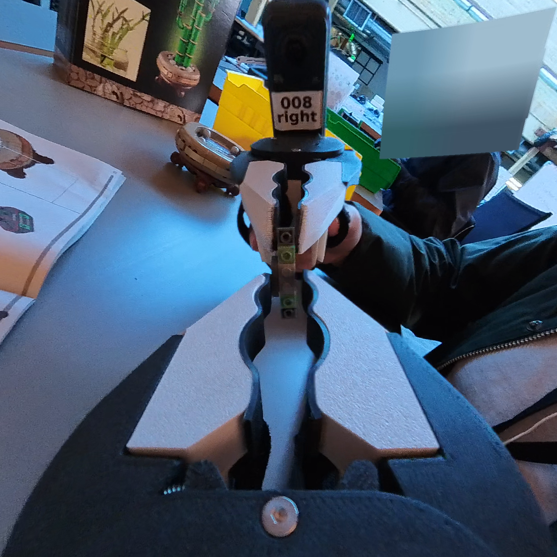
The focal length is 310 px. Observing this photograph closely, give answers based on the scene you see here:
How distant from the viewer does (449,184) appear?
0.97 metres

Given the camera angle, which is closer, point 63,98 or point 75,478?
point 75,478

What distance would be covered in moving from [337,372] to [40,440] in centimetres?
14.8

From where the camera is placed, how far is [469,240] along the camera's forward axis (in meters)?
1.23

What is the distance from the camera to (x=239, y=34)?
421.1 cm

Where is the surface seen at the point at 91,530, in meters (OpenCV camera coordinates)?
(-0.031, 0.043, 0.050)

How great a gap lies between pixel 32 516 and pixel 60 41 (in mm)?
553

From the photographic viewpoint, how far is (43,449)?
0.14m

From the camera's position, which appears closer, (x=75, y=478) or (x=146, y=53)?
(x=75, y=478)

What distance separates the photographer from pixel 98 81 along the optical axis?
1.447 feet

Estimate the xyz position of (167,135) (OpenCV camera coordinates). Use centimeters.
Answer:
(-16.2, -20.8, 48.5)

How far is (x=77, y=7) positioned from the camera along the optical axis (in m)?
0.39

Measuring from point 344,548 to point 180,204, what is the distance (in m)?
0.36

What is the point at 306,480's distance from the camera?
178mm

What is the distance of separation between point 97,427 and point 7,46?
1.820ft

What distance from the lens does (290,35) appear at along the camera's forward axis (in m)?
0.22

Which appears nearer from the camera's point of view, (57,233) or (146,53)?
(57,233)
